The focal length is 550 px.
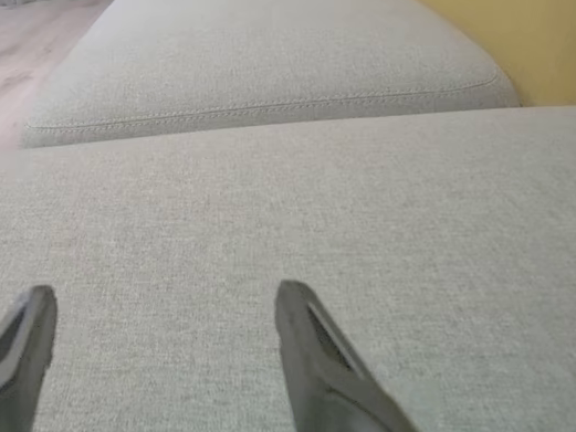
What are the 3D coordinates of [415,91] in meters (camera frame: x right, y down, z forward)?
(0.122, -0.124, 0.600)

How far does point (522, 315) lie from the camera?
0.763 ft

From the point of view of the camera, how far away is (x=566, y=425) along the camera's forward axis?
192mm

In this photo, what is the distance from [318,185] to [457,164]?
0.08m

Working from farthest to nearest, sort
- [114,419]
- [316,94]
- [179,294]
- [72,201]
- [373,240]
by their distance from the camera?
[316,94] > [72,201] > [373,240] > [179,294] > [114,419]

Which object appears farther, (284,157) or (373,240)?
(284,157)

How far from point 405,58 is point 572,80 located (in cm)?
15.4

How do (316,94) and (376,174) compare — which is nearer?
(376,174)

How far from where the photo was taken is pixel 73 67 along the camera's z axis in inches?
26.91

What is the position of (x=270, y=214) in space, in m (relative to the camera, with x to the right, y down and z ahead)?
(-0.010, 0.000, 0.291)

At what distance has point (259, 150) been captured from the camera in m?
0.38

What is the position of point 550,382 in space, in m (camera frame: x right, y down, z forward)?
(0.088, 0.058, 0.206)

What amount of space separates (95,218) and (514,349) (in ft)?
0.67

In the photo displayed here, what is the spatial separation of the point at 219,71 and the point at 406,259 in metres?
0.42

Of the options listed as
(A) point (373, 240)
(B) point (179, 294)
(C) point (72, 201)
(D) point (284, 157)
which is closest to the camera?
(B) point (179, 294)

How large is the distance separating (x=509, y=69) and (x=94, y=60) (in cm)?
48.9

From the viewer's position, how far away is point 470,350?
0.22 metres

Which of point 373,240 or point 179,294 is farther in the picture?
point 373,240

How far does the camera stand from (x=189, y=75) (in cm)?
61.0

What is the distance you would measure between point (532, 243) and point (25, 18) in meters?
3.27

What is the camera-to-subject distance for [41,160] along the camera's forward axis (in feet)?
1.23

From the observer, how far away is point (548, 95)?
62.7 centimetres

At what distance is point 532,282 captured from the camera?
0.25 meters
